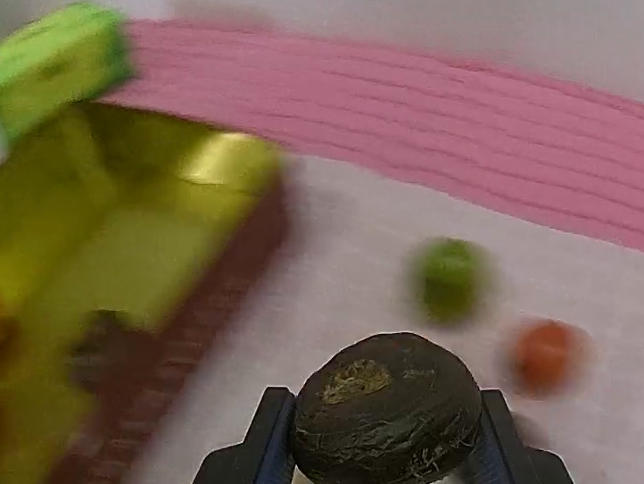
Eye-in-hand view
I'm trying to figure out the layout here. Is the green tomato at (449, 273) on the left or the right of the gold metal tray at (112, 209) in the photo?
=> Right.
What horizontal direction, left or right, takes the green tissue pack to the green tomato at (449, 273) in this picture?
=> Right.
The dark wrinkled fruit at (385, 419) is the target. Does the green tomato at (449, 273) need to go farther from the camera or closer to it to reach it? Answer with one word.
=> Closer.
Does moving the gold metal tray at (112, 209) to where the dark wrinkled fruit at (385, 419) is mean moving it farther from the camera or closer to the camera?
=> Closer.
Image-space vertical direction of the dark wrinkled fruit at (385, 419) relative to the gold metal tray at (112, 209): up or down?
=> Down.
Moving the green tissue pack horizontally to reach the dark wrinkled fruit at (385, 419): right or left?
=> Right.
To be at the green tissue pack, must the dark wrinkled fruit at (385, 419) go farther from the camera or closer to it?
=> Farther.
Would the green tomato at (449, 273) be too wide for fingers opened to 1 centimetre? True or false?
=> True.
